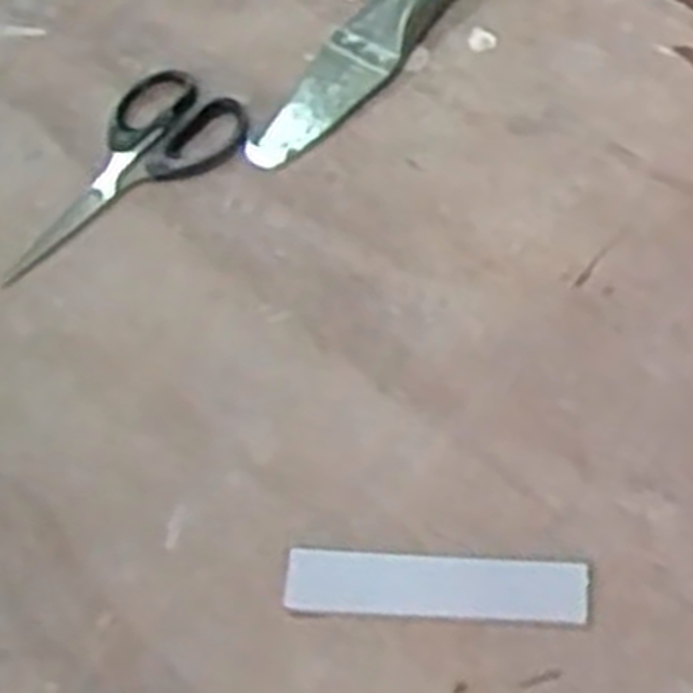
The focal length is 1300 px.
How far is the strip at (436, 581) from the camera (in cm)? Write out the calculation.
Edge pixels: (285, 579), (589, 593)
Actual size ≈ 11.0 cm
Apparent size = √((589 - 285)² + (593 - 579)²) = 304 px
Distance from the camera = focal length · actual size / apparent size = 1300 · 11.0 / 304 = 47.0 cm
